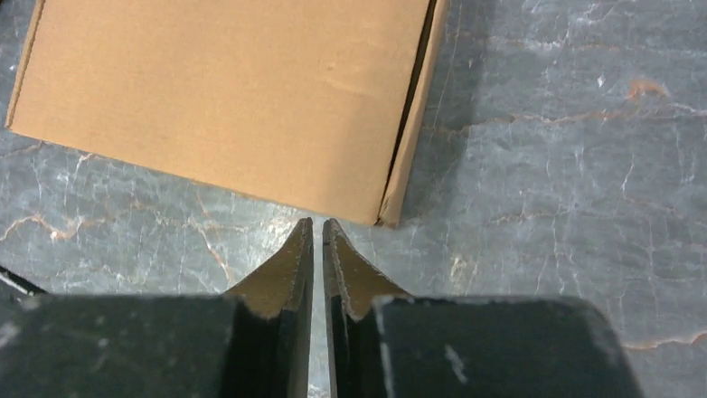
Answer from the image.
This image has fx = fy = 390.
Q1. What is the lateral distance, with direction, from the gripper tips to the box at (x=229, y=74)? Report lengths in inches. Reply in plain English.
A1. The arm's lateral step to align the jaws with the box at (x=229, y=74) is 1.9 inches left.

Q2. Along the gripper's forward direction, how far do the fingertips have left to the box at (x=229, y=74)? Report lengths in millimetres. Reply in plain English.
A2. Looking down the gripper's axis, the fingertips are behind the box at (x=229, y=74) by 100 millimetres.

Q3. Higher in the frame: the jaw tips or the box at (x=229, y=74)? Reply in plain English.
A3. In the frame, the box at (x=229, y=74) appears higher than the jaw tips.

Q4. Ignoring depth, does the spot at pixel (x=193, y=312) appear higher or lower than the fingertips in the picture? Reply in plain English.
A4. The spot at pixel (x=193, y=312) is lower in the picture.

